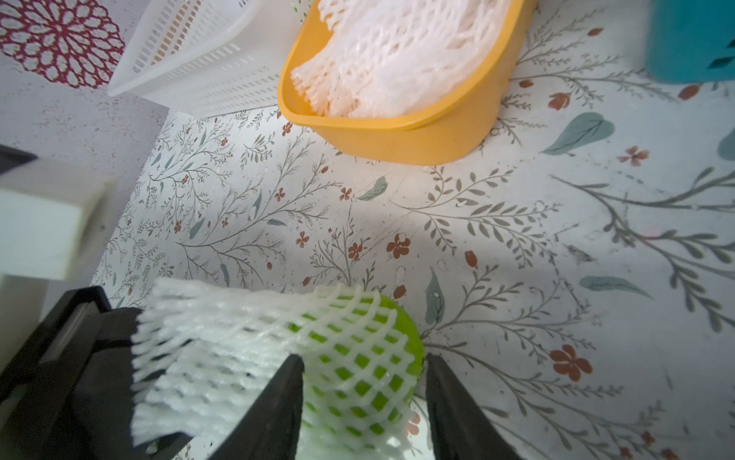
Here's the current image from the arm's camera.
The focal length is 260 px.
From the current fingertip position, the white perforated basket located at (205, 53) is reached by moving 129 millimeters left, 111 millimeters up and 175 millimeters forward.
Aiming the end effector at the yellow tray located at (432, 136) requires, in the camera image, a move up.
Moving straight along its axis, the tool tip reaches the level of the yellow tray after 85 millimeters.
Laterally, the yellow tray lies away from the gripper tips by 36 millimeters right.
